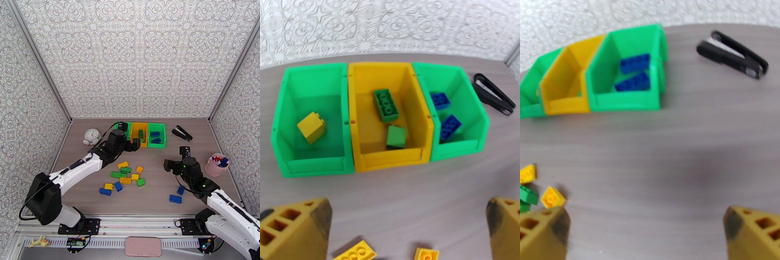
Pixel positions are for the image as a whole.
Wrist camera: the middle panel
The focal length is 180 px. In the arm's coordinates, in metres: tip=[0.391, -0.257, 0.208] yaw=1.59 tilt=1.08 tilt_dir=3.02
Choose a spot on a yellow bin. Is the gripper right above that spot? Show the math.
Yellow bin: at (354, 128)
Where the gripper would land: (373, 220)
Error right in the picture ≈ -0.043 m
Error up in the picture ≈ 0.113 m
Picture right, in the arm's axes = (cos(yaw), sin(yaw)) = (cos(1.59), sin(1.59)) = (-0.019, 1.000)
Picture up, in the arm's axes = (-sin(yaw), cos(yaw)) = (-1.000, -0.019)
Move = error right × picture right + error up × picture up = -0.043 × (-0.019, 1.000) + 0.113 × (-1.000, -0.019) = (-0.112, -0.045) m
Target = tip + move = (0.391, -0.257) + (-0.112, -0.045) = (0.279, -0.302) m
Length of the move = √((-0.112)² + (-0.045)²) = 0.121 m
Lined up (within 0.02 m)? 0.121 ≥ 0.02, so no
